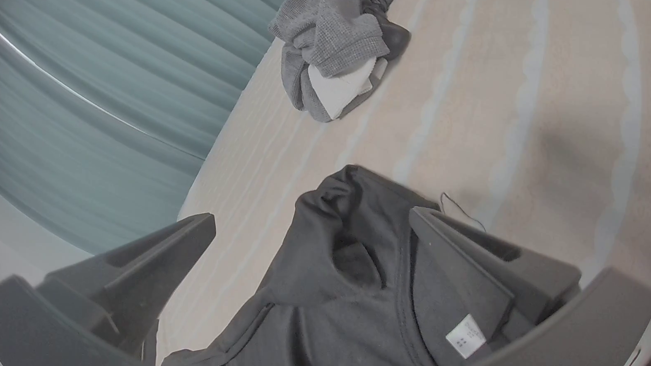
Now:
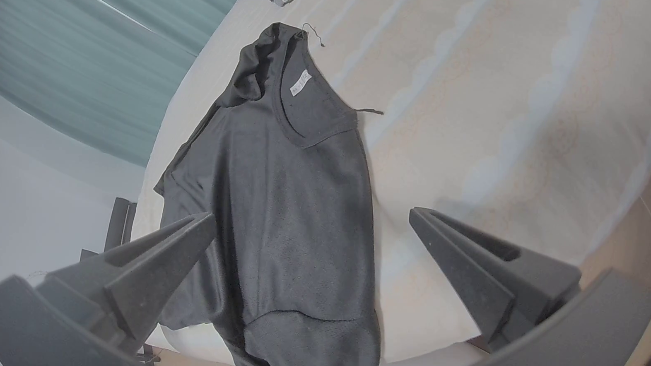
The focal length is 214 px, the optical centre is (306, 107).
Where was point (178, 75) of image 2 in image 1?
[183, 180]
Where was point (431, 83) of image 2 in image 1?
out of view
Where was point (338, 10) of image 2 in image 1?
[497, 157]
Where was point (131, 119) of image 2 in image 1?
[136, 229]
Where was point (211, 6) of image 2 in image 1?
[212, 104]
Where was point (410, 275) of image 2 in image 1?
out of view
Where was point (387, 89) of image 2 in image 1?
out of view
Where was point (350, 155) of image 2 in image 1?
out of view
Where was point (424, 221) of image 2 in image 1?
on the gripper
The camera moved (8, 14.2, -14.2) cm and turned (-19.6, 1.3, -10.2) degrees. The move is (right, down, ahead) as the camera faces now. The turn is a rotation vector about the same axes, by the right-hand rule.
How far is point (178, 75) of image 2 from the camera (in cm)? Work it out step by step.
In image 1: (183, 180)
Lens distortion: too large to triangulate
Depth by eye ≈ 167.6 cm
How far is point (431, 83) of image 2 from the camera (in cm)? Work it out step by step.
In image 1: out of view, so can't triangulate
Depth by eye ≈ 13.7 cm
